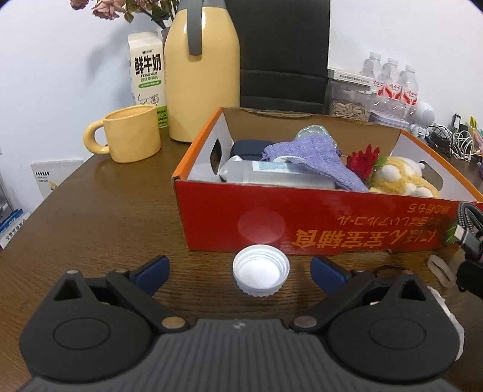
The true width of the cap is 4.1 cm.
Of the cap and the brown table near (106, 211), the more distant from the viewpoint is the brown table.
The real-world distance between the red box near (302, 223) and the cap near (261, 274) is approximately 4.7 cm.
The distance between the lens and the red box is 15.9 cm.
